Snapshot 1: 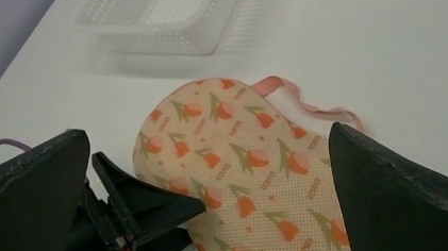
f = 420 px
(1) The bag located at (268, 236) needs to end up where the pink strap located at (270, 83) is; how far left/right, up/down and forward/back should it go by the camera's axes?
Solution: 2 centimetres right, 14 centimetres up, 16 centimetres forward
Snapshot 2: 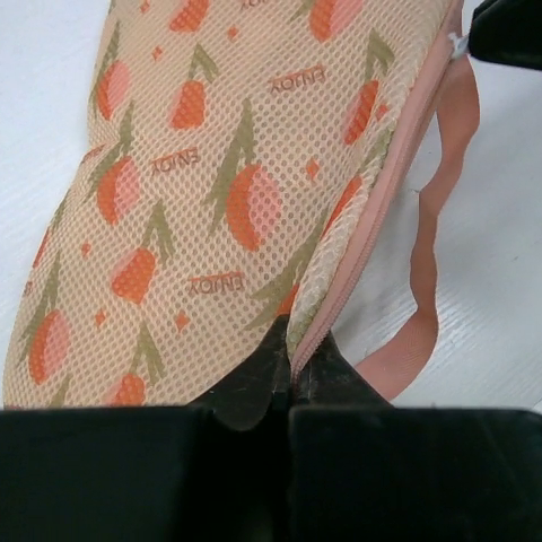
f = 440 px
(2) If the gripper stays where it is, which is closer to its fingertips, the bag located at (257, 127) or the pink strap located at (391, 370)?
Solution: The bag
